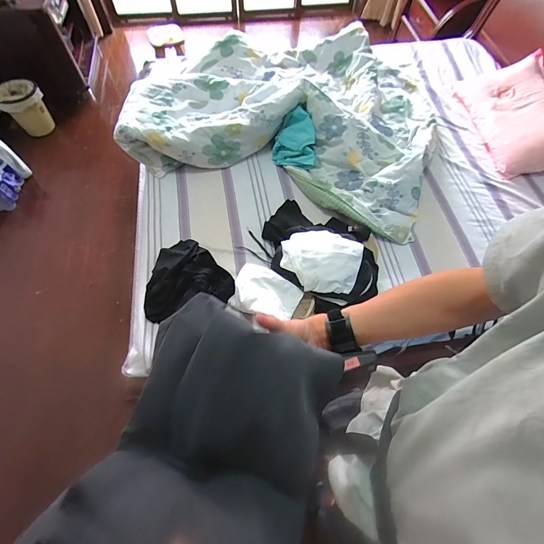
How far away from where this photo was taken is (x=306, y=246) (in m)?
1.071

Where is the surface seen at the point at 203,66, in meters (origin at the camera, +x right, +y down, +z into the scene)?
(-0.352, -1.051, 1.618)

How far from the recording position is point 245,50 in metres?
1.646

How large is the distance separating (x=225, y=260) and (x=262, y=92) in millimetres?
874

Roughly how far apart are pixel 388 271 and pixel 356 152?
0.539m

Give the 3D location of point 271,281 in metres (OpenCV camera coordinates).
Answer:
(-0.003, 0.035, 1.102)

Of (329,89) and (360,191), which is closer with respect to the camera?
(360,191)

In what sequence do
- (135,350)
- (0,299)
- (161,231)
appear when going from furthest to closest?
(0,299)
(161,231)
(135,350)

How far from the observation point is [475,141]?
1.510 meters

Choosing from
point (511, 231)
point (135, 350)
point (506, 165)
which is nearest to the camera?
point (511, 231)

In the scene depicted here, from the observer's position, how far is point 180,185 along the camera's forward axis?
1.371m

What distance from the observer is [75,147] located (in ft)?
6.549

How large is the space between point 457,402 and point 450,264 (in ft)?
3.639

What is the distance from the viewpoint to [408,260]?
1.259 metres

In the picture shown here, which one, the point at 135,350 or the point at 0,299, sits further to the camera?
the point at 0,299

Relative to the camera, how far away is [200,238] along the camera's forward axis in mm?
1233

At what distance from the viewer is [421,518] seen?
316 mm

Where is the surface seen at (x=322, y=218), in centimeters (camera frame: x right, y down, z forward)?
(21.0, -22.4, 132.1)

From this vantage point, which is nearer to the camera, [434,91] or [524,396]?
[524,396]

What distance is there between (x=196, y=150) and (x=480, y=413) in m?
1.322

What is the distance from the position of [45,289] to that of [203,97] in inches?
49.31

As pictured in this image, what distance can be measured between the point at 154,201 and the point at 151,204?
0.020 meters

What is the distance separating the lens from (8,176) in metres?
1.728
